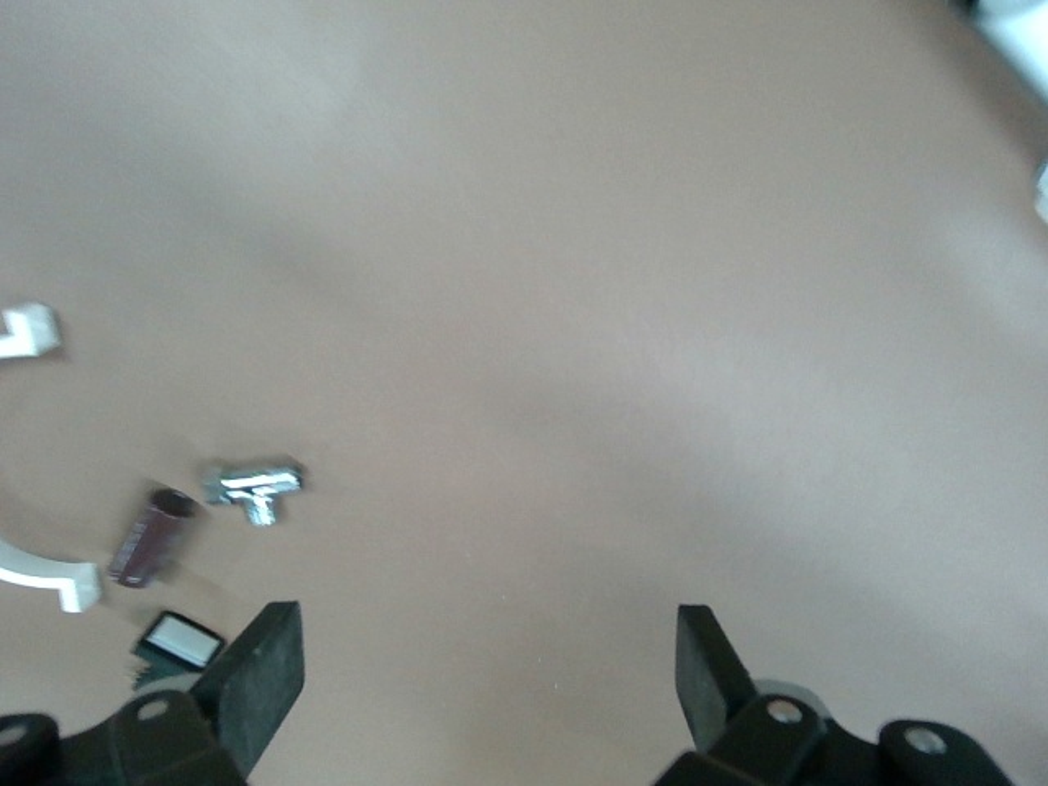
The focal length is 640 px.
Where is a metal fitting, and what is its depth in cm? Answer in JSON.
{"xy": [252, 487], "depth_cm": 40.8}
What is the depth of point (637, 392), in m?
0.433
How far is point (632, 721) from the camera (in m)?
0.493
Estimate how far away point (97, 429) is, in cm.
41.0
